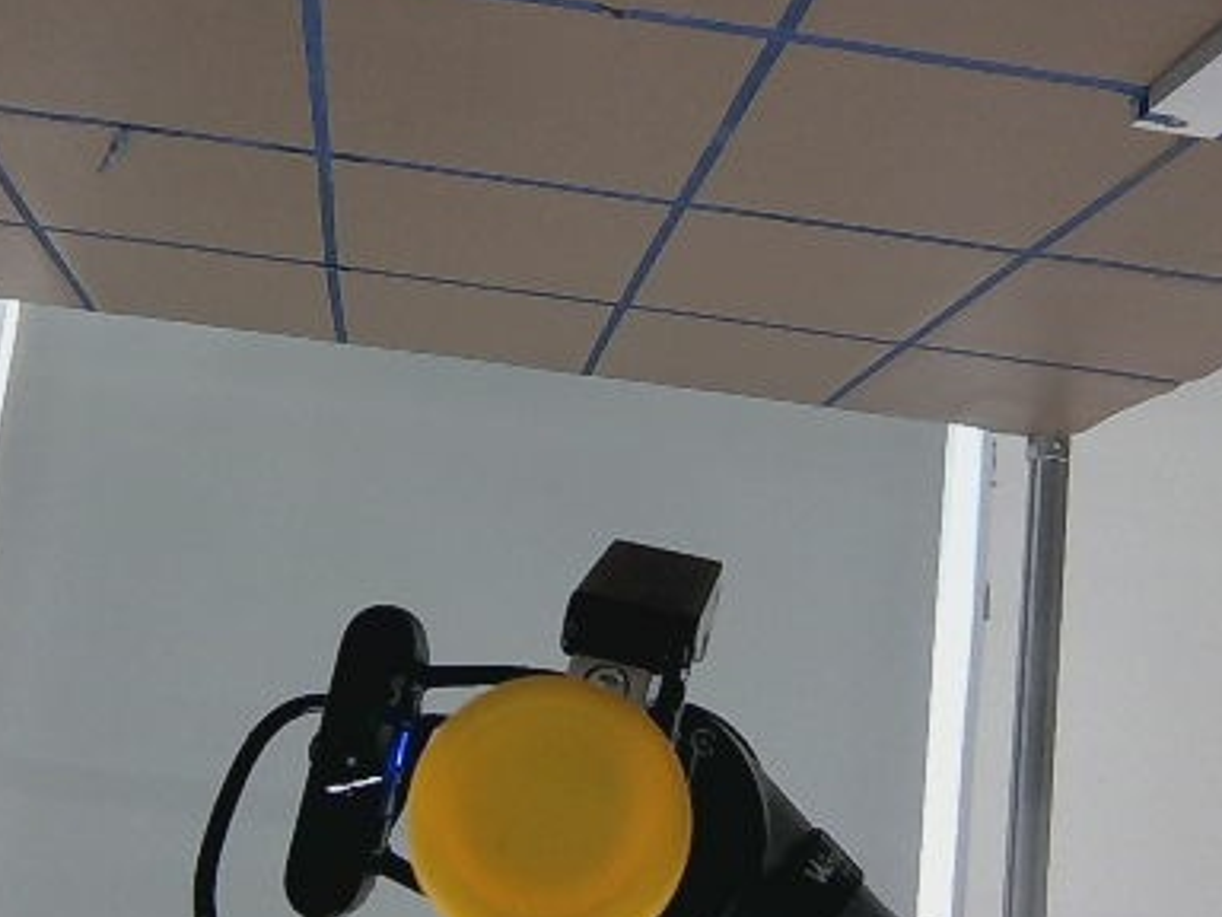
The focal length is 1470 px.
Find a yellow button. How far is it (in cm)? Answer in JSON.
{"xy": [545, 797], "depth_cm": 20.3}
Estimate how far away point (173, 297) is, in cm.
134.2
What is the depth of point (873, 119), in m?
0.83
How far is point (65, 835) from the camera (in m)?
2.38
